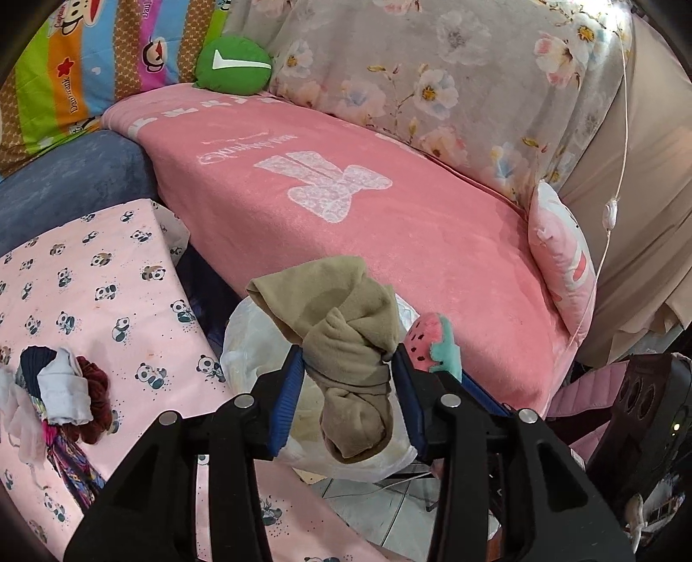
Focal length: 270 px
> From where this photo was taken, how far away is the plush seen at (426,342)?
About 6.3 in.
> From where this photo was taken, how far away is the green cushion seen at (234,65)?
About 30.0 in.
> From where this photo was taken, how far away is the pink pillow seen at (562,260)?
About 18.5 in.
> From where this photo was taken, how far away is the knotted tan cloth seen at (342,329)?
About 4.0 in.
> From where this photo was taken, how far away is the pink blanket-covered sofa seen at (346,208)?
About 17.4 in.
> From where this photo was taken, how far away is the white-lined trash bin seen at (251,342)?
About 10.4 in.
